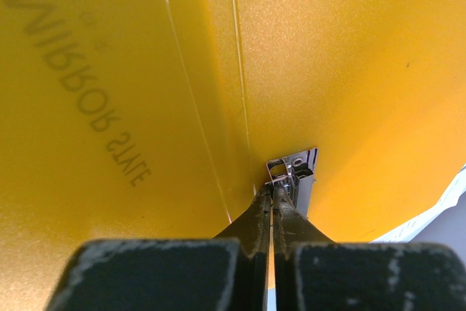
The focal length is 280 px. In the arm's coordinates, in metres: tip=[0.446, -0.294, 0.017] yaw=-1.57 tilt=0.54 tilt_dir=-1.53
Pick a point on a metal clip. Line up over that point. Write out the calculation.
Metal clip: at (290, 168)
Where the gripper would land: (272, 191)
Offset right in the image ≈ 0.009 m
Offset up in the image ≈ 0.019 m
Image right, in the arm's axes = (cos(yaw), sin(yaw)) = (cos(-1.57), sin(-1.57)) = (0.001, -1.000)
Image up, in the arm's axes = (-sin(yaw), cos(yaw)) = (1.000, 0.001)
Move = offset right × image right + offset up × image up = 0.009 × (0.001, -1.000) + 0.019 × (1.000, 0.001) = (0.019, -0.009) m
Goal = tip + move = (0.446, -0.294) + (0.019, -0.009) = (0.465, -0.303) m
Length of the move = √(0.019² + (-0.009)²) = 0.021 m
Lined up to begin with (within 0.02 m)? 0.021 ≥ 0.02, so no
